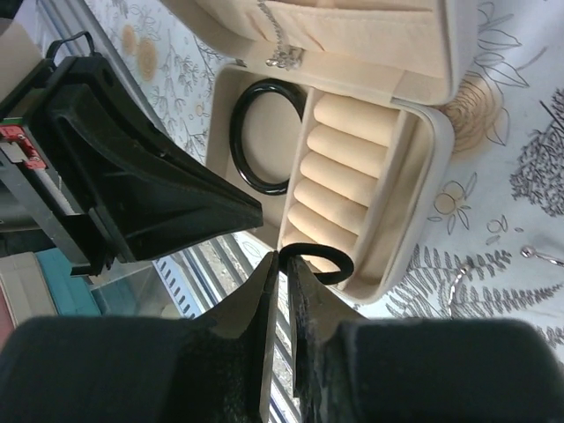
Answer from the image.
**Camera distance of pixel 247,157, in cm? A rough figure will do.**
approx. 26 cm

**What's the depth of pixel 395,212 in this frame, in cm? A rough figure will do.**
approx. 18 cm

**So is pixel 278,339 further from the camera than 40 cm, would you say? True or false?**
false

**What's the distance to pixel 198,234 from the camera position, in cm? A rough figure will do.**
approx. 21 cm

